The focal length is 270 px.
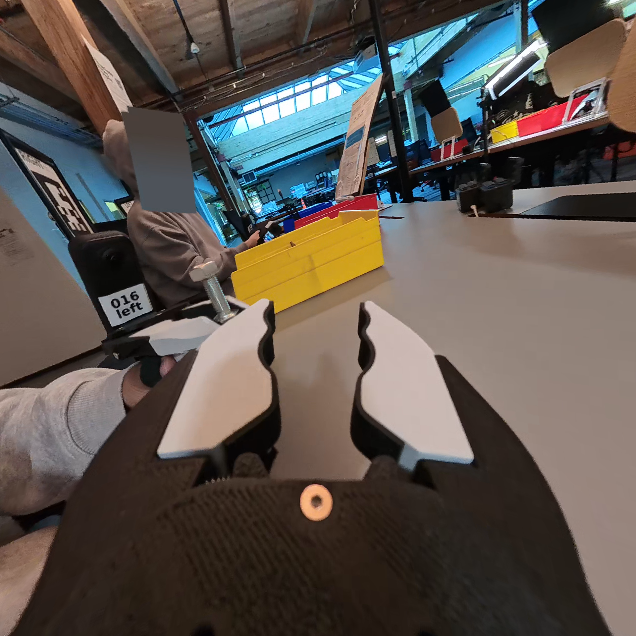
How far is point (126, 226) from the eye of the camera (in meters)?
1.023

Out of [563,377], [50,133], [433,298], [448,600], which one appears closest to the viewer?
[448,600]

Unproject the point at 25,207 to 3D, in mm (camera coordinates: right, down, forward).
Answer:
(-3380, -1278, 3078)

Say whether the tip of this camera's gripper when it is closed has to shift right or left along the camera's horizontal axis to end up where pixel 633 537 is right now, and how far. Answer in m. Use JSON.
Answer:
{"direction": "right", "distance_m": 0.137}

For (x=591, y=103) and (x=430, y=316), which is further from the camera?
(x=591, y=103)

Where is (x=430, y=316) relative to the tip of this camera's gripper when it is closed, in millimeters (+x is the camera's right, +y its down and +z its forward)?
(134, 5, 171)

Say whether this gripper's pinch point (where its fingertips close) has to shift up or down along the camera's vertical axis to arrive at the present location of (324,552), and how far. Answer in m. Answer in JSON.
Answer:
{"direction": "down", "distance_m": 0.046}

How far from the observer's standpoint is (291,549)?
0.146 feet

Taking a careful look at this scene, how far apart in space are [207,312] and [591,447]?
26.0cm

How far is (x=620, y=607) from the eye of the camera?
0.334 feet

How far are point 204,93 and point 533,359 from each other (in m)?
6.667

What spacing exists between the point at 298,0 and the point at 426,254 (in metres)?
5.939

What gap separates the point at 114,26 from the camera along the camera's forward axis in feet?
10.332

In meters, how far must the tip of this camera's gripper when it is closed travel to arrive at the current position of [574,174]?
2.094

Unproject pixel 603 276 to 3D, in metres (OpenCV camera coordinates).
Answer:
(0.290, -0.043, 0.271)

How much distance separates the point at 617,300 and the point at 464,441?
289mm

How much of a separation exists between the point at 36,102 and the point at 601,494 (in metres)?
5.917

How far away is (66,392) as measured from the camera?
26.1 centimetres

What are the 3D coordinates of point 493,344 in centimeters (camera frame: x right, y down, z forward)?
(15.9, 2.4, 24.2)

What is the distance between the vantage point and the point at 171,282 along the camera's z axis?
1040 mm

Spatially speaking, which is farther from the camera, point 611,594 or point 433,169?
point 433,169

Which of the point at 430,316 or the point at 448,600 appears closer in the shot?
the point at 448,600

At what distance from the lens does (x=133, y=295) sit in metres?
0.256

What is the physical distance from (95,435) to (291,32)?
6.811 m

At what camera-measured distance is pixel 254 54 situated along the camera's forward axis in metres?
4.819

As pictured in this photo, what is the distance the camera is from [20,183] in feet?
10.208

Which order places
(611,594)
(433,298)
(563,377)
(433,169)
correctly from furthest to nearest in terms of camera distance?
1. (433,169)
2. (433,298)
3. (563,377)
4. (611,594)
